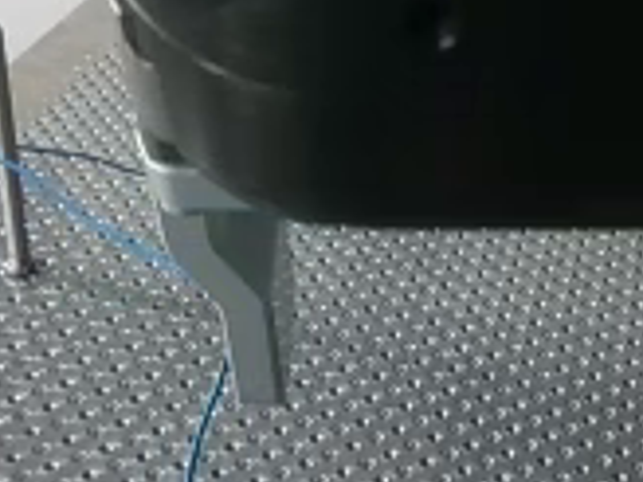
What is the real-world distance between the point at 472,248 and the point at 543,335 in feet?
0.316

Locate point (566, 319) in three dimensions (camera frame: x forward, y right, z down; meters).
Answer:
(0.722, 0.151, 0.048)

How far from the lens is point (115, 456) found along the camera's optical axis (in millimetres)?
608

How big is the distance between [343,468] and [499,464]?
0.083 meters

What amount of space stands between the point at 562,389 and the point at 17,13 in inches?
50.97

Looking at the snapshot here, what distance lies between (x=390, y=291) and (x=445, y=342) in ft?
0.189

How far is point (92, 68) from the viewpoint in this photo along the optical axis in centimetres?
96.9

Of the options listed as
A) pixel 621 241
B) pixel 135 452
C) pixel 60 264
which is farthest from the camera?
pixel 621 241

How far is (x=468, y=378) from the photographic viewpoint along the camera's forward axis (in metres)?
0.672

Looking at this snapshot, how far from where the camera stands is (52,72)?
0.956 m

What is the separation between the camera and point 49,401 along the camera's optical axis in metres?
0.640

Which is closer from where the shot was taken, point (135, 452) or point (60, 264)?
point (135, 452)

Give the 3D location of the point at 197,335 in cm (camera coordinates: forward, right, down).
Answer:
(69.3, -7.1, 5.5)

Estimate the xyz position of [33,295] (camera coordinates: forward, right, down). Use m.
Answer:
(0.716, -0.169, 0.033)

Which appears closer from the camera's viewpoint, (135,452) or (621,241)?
(135,452)

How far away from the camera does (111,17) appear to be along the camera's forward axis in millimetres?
1045

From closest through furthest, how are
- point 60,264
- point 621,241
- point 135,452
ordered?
1. point 135,452
2. point 60,264
3. point 621,241

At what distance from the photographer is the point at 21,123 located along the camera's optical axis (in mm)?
886

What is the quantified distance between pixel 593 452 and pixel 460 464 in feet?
0.244

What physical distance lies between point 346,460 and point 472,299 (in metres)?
0.166

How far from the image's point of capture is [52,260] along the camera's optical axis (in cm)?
74.7

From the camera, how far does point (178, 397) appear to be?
0.647m
